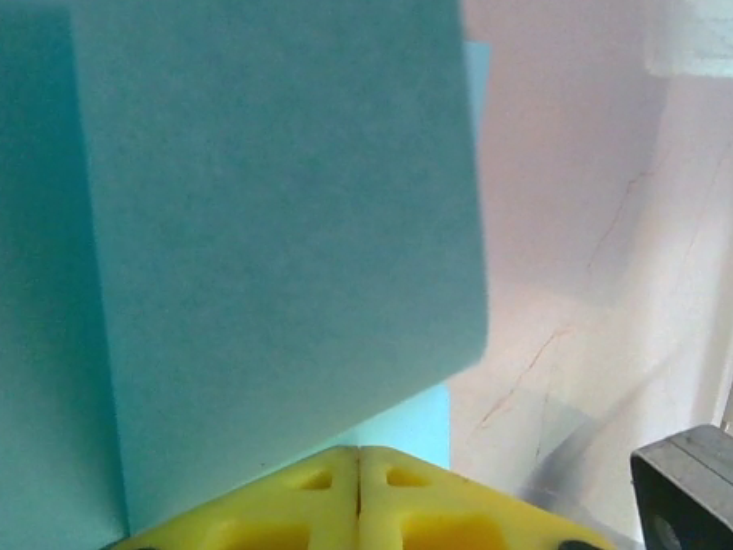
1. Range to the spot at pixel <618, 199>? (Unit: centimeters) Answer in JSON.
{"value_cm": 16.9}
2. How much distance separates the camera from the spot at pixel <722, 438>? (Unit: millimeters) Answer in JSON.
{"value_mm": 159}
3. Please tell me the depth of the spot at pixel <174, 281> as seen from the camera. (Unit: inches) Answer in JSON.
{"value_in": 2.5}
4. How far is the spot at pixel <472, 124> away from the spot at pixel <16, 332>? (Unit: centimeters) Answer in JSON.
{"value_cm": 7.2}
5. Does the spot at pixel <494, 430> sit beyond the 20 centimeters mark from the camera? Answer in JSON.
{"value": false}
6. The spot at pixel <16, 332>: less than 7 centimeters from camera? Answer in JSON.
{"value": true}
